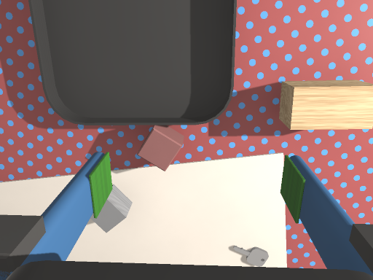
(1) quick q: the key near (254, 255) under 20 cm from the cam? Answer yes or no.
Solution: no
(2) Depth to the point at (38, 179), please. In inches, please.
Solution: Close to 12.5 in.
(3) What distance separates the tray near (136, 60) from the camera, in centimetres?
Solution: The tray near (136, 60) sits about 27.2 cm away.
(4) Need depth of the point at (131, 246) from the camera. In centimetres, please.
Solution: Somewhere near 34.0 cm.
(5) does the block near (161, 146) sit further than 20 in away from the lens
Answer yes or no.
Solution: no
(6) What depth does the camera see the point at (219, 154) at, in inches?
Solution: Maybe 11.9 in.
